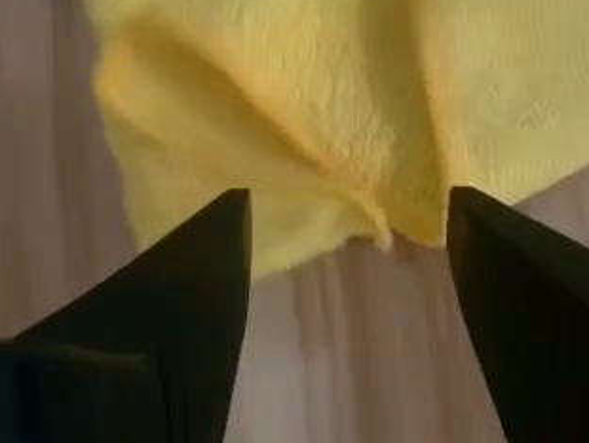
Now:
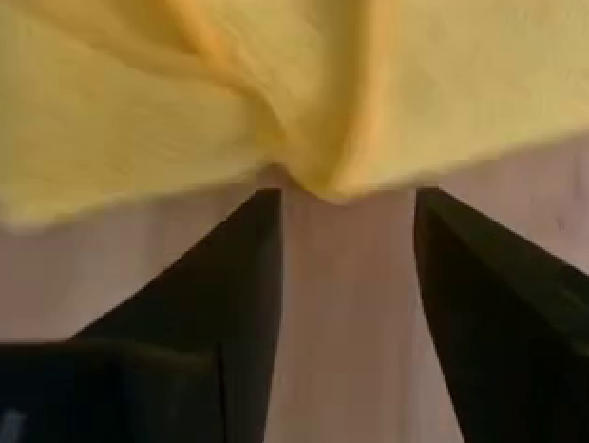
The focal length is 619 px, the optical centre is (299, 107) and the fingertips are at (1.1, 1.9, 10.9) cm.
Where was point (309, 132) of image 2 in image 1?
[404, 186]
